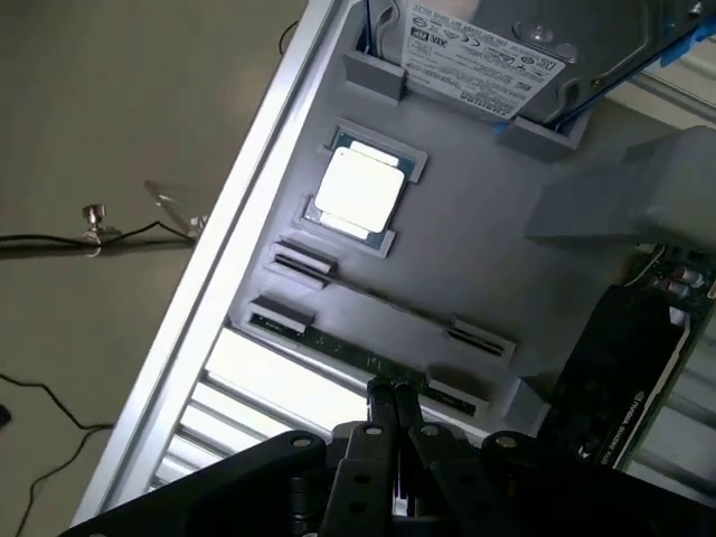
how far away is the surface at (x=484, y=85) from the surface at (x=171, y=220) 109.7 cm
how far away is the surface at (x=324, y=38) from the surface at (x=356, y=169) 9.0 cm
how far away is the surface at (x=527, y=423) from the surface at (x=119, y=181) 121.5 cm
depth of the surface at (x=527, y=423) 23.3 cm
